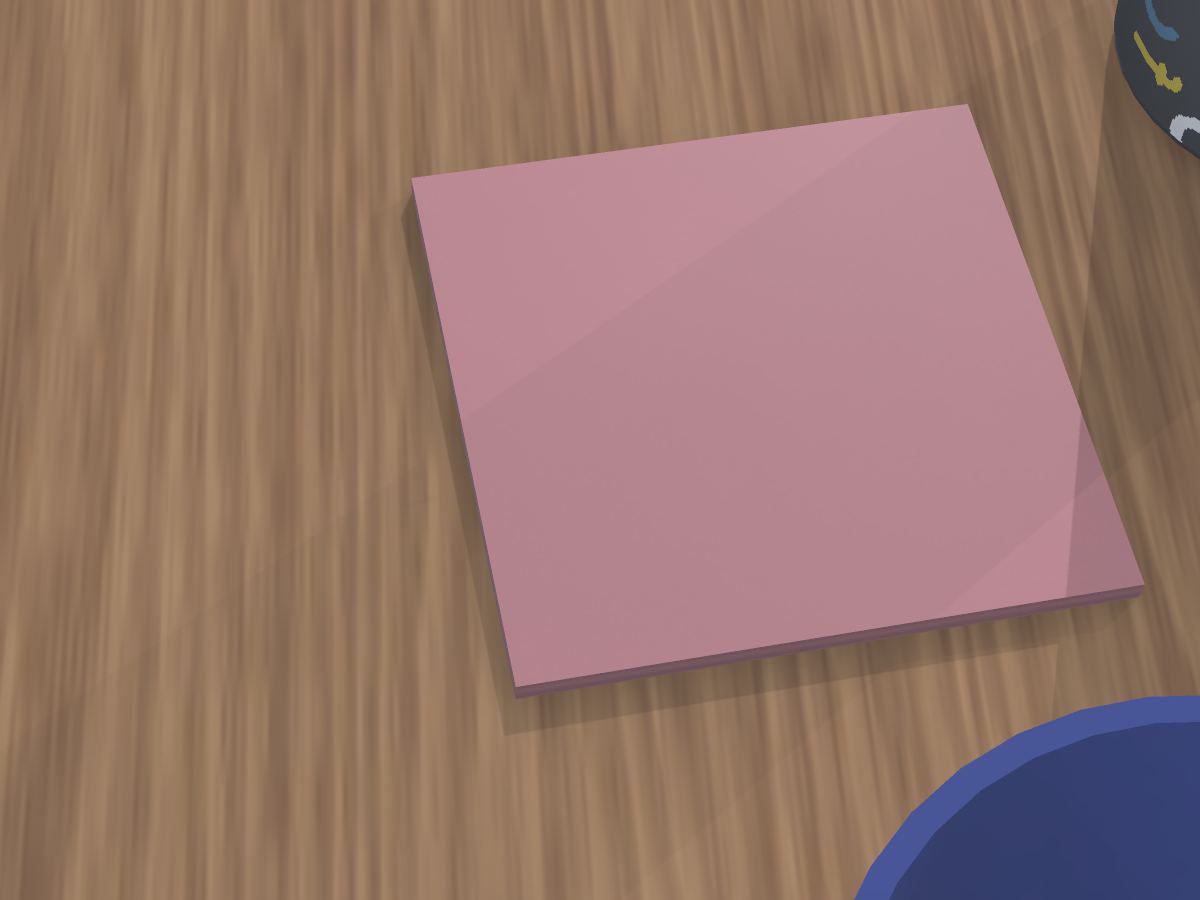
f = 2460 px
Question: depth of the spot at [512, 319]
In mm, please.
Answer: 385mm.

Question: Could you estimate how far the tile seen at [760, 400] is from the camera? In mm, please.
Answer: 379mm.

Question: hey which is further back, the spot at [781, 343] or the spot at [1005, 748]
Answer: The spot at [781, 343].

